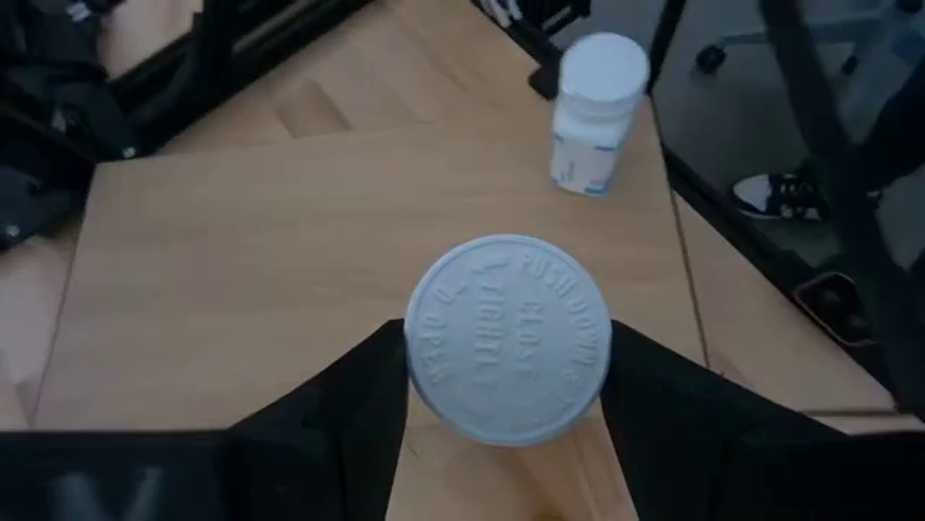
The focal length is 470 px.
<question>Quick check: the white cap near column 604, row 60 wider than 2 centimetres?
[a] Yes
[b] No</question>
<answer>[a] Yes</answer>
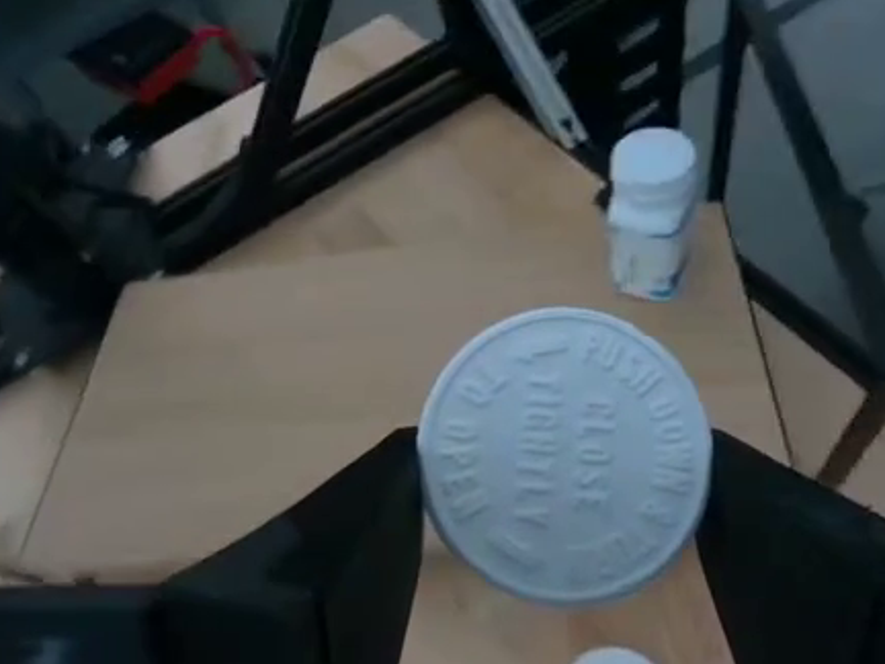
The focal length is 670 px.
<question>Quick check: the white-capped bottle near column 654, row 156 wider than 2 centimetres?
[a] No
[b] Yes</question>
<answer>[b] Yes</answer>
